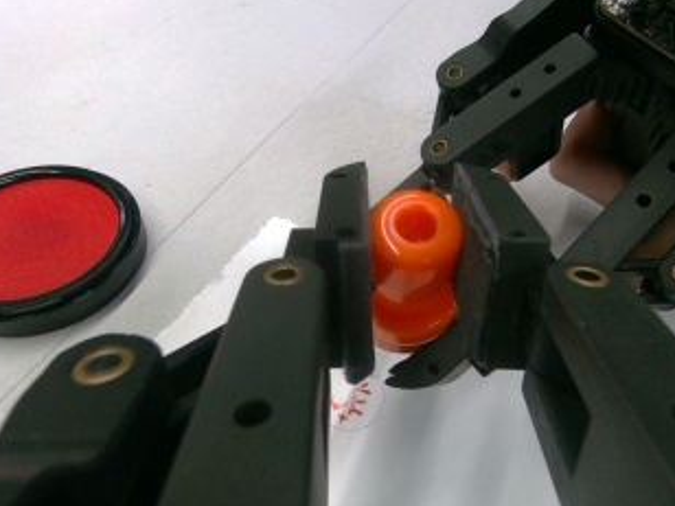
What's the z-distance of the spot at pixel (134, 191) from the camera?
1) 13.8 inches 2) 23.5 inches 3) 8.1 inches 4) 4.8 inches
3) 8.1 inches
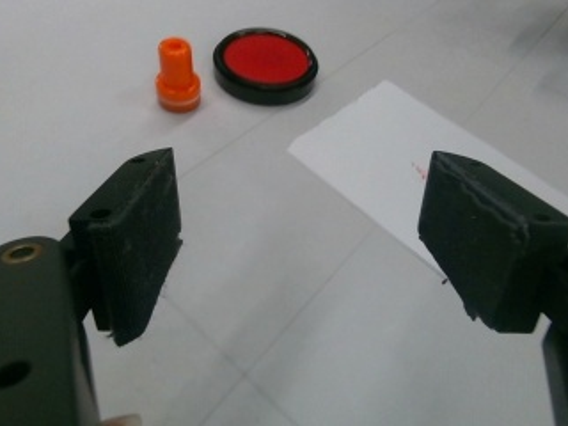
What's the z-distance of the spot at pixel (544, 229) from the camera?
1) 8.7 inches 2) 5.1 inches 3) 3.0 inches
3) 3.0 inches
